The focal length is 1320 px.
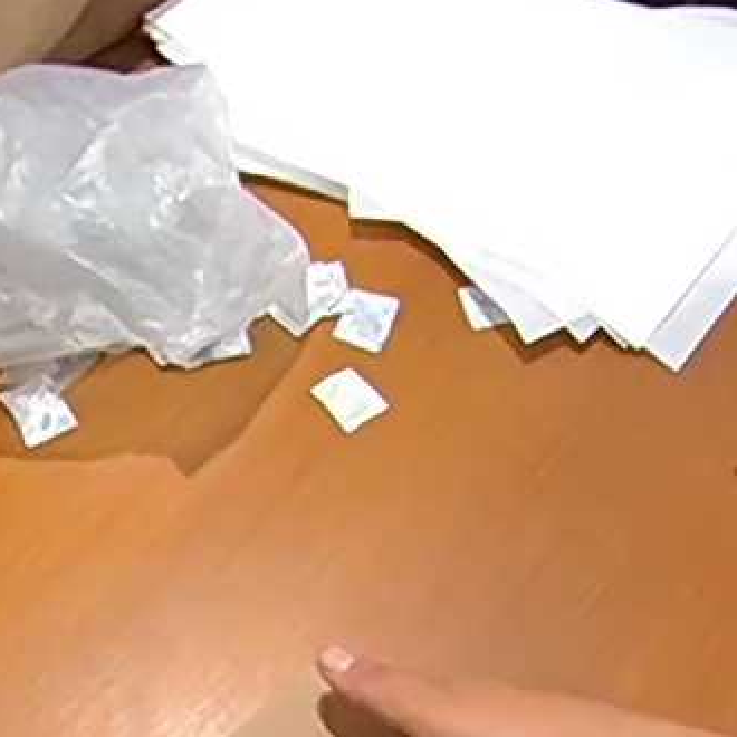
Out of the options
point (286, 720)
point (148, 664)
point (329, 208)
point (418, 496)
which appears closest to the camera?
point (286, 720)

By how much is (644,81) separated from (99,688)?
23.23 inches

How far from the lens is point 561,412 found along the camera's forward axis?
0.730 metres

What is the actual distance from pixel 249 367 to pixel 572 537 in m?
0.202

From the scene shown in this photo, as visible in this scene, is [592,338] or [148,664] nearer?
[148,664]

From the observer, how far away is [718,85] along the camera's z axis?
92.8 cm

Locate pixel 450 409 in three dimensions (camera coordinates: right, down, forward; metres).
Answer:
(0.045, 0.023, 0.731)

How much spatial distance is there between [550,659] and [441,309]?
0.744ft

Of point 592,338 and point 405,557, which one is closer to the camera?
point 405,557

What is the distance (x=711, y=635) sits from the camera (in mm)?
652

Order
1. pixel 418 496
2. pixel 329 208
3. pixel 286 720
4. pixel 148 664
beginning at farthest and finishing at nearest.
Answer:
pixel 329 208 > pixel 418 496 > pixel 148 664 > pixel 286 720

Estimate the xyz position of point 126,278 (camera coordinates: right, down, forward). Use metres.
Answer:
(-0.120, -0.044, 0.649)

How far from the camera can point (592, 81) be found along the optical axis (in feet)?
3.230

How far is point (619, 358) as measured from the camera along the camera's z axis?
75.2cm

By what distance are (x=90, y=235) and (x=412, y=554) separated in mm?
228

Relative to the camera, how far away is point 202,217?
672 millimetres

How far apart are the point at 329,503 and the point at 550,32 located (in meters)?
0.450

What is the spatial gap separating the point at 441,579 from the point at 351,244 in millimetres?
230

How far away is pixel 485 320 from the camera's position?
76.6cm

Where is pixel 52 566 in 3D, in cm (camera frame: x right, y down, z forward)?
(-16.0, 10.0, 65.8)

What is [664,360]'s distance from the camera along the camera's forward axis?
0.760m

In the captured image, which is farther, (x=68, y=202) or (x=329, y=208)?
(x=329, y=208)

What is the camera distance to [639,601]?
66.1cm
